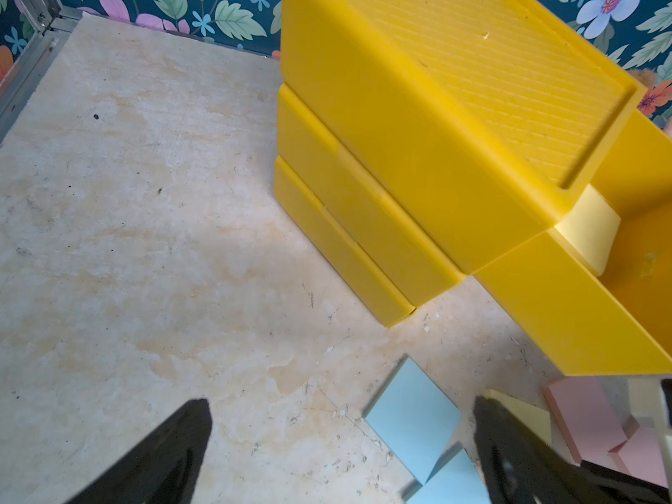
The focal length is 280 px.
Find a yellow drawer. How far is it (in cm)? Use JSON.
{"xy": [403, 250], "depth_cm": 22.2}
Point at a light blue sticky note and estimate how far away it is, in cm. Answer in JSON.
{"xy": [414, 417], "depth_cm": 28.2}
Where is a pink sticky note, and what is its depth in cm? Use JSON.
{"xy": [582, 412], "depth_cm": 33.6}
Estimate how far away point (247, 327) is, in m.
0.288
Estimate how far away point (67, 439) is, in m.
0.222
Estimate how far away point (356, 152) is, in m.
0.196
